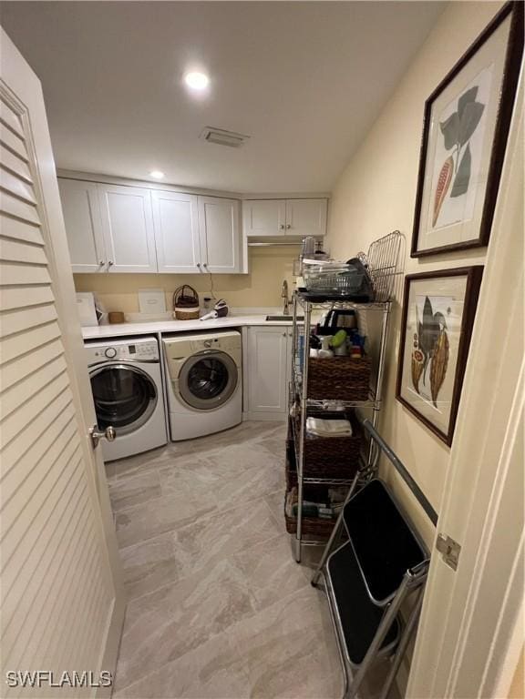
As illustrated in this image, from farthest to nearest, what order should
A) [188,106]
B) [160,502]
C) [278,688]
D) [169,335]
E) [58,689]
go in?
1. [169,335]
2. [160,502]
3. [188,106]
4. [278,688]
5. [58,689]

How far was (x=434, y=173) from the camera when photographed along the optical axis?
0.87m

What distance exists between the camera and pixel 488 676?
434 millimetres

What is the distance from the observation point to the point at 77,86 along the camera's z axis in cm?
119

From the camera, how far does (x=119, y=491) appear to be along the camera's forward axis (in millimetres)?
1898

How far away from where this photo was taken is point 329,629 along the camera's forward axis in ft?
3.74

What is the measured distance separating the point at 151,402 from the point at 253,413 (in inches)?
40.3

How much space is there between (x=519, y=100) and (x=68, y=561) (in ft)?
4.25

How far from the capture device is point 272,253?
3086 mm

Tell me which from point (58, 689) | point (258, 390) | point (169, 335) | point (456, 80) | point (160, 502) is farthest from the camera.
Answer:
point (258, 390)

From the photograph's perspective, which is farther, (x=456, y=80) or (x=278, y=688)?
(x=278, y=688)

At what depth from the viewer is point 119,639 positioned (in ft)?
3.59

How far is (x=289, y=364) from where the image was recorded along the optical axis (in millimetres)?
2643

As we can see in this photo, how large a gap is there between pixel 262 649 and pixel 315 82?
7.71 ft

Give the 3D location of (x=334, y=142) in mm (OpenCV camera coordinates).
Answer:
(434, -1257, 1645)

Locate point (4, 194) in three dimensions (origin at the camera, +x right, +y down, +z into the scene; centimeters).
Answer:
(-53, -32, 56)

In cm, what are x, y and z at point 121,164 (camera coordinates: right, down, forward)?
(-104, -137, 201)

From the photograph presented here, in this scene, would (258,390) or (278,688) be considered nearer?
(278,688)

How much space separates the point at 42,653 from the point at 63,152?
8.13ft

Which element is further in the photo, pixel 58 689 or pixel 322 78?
pixel 322 78

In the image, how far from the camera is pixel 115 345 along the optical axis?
6.58 ft

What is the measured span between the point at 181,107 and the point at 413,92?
3.41ft

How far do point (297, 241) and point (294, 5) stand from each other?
7.12 feet
